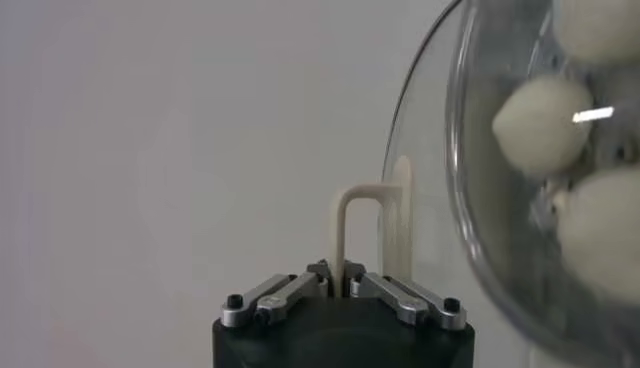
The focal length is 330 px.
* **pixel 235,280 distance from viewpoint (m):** 0.524
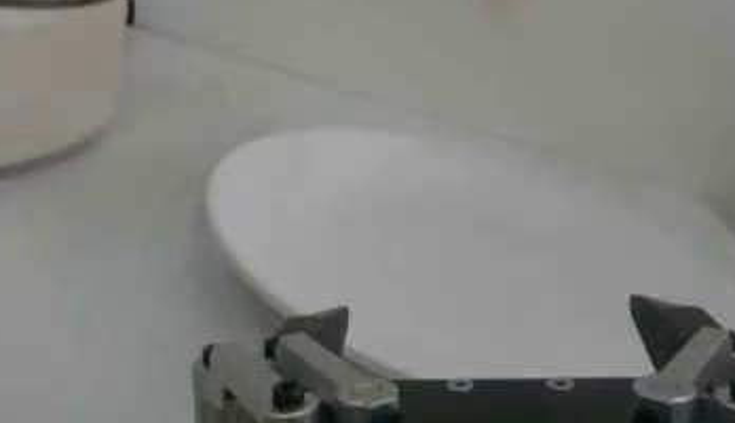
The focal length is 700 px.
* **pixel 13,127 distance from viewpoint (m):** 0.360
